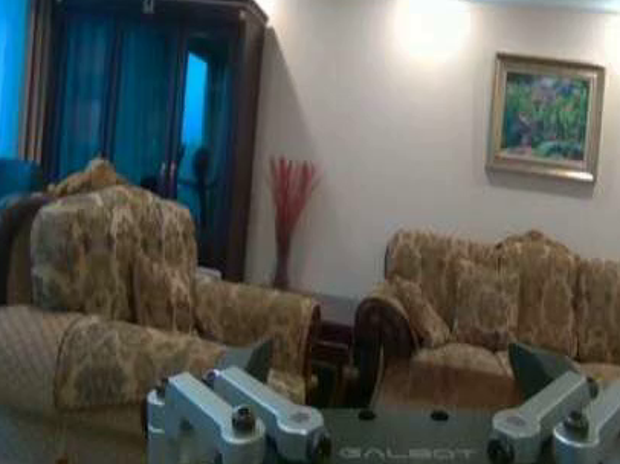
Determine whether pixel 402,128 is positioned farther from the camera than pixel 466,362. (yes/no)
yes
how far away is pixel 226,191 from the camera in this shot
3.68 m
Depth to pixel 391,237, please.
3.76 m
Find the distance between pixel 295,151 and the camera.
3.93 m
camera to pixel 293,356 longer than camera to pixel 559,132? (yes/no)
no
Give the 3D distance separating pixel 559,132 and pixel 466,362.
1.63 m
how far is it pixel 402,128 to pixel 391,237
0.63 m
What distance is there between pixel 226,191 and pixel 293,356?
1.55 m
